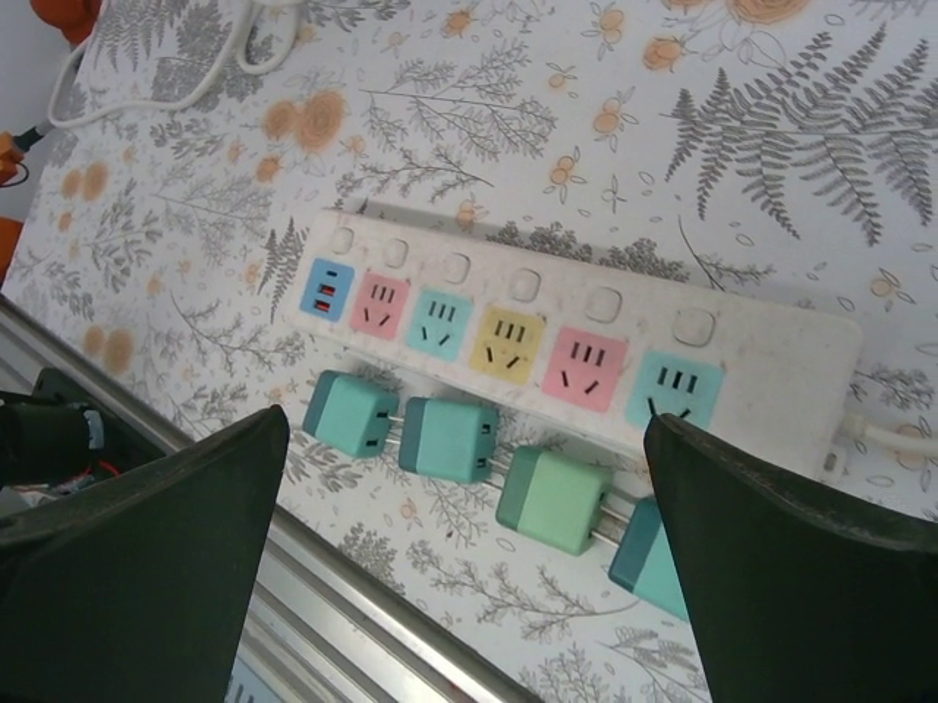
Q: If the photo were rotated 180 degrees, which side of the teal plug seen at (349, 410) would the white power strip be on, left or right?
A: left
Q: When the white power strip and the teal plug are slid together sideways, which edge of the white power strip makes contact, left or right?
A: left
